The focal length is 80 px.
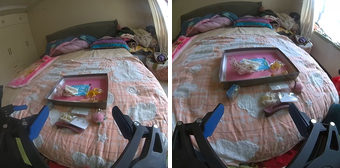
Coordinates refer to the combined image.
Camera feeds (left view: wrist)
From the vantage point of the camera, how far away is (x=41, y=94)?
0.46 m

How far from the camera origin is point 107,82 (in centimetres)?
38.1

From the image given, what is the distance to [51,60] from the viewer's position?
45.52 inches

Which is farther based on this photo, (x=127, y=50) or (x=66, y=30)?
(x=66, y=30)

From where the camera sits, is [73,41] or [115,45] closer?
[115,45]

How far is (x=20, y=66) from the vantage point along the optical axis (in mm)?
1880

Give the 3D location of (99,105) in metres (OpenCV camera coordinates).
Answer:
(0.060, 0.084, 0.294)

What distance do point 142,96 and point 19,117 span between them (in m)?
0.67

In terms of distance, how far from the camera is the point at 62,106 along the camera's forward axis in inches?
13.82

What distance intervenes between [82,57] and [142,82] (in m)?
0.76

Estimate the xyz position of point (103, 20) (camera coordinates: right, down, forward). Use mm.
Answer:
(565, -1724, 1612)

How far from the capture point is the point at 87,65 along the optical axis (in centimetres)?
68.6

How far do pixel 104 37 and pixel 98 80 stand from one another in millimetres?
1339

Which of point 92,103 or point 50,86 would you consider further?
point 50,86

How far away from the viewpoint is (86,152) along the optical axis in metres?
0.18

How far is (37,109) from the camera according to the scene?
0.36 m

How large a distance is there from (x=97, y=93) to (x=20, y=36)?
3.00m

